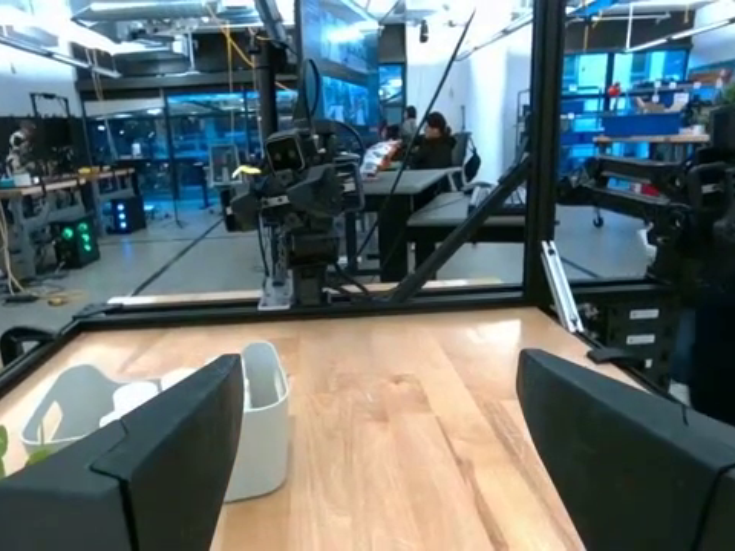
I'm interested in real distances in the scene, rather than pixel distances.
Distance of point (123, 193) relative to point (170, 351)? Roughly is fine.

About 4.9 meters.

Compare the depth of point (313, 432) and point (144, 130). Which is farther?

Point (144, 130).

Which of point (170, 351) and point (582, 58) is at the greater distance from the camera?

Farther: point (582, 58)

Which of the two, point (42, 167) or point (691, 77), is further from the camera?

I'd go with point (691, 77).

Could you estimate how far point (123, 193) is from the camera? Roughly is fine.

Point (123, 193) sits about 4.9 meters away.

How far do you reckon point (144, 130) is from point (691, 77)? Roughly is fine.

Roughly 5.4 meters in a straight line.

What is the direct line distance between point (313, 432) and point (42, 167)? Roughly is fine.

Best guess: 5.0 meters.

